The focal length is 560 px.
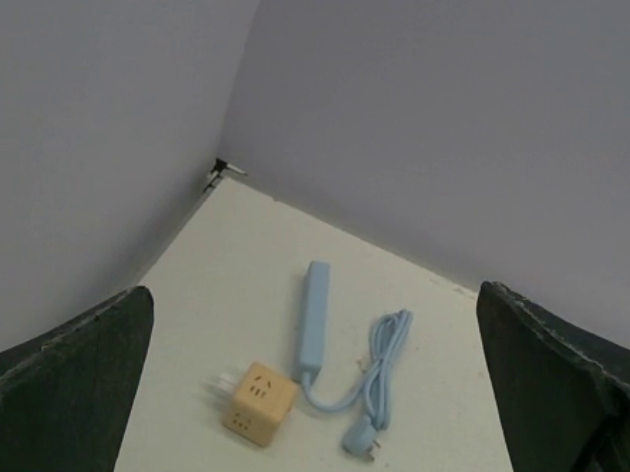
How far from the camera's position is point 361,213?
91.5 centimetres

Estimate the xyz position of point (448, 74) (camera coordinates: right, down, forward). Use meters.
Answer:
(0.182, -0.220, 0.734)

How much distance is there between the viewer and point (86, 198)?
1.797ft

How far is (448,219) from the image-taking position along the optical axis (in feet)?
2.861

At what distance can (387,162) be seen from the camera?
845 millimetres

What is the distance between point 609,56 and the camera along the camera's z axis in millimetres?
659

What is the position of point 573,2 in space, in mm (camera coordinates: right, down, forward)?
(314, -284, 635)

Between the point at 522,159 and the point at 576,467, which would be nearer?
the point at 576,467

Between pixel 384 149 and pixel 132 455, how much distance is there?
0.521 meters

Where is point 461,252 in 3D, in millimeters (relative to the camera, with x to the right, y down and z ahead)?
(241, 27, 902)

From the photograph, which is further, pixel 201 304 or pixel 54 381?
pixel 201 304

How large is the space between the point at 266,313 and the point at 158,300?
13.6 cm

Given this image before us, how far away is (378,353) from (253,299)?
178 millimetres

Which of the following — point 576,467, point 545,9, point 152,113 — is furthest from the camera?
point 545,9

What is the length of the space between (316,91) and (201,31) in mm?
235

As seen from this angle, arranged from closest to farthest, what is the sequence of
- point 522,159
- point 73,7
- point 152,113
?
point 73,7 → point 152,113 → point 522,159

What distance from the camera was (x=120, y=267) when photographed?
71.3cm

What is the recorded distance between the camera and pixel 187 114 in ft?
2.322

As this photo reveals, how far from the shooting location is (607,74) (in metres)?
0.672

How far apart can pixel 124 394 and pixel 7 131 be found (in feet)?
1.042

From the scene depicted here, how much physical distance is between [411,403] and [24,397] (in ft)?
2.173

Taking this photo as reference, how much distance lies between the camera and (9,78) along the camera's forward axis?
35.8 cm

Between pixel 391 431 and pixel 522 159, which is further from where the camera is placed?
pixel 522 159
